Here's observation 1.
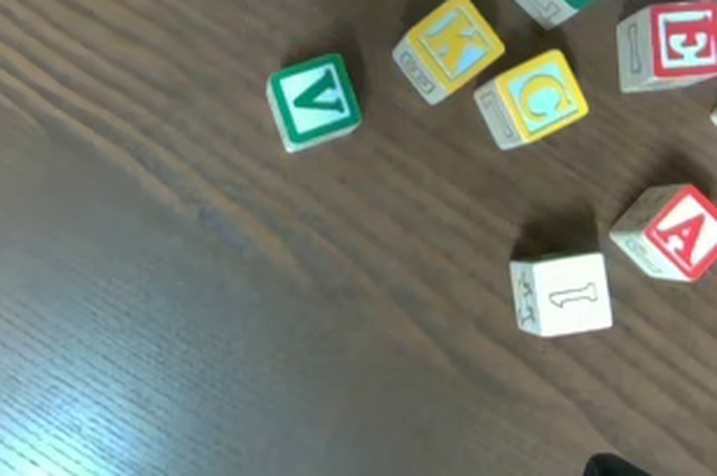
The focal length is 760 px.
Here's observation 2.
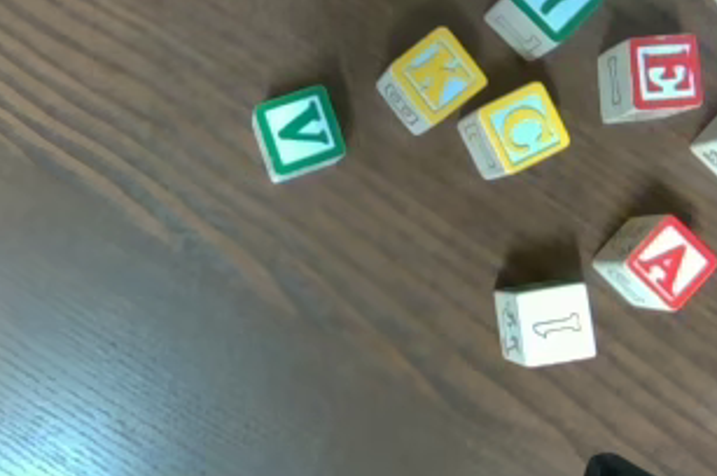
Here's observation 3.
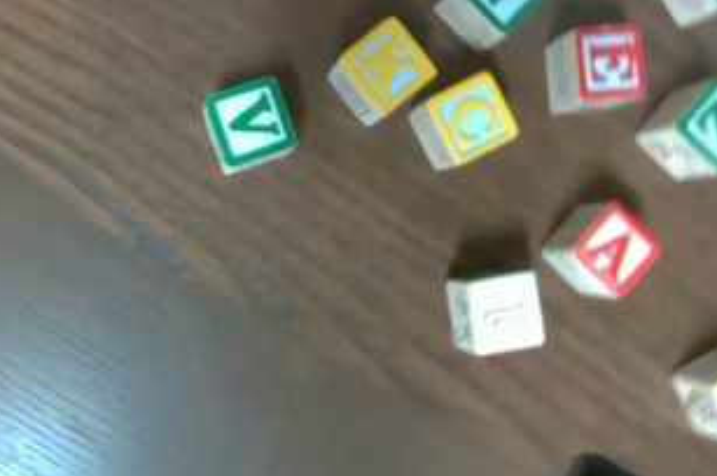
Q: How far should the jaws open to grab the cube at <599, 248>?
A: 4.0 cm.
